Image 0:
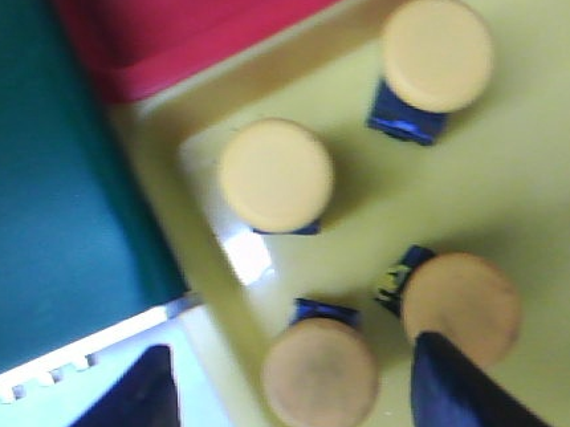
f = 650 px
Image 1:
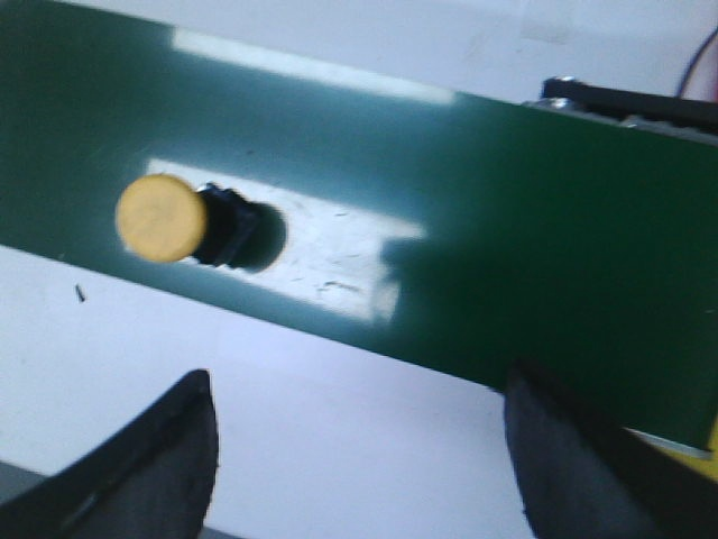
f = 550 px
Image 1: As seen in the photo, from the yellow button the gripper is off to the right.
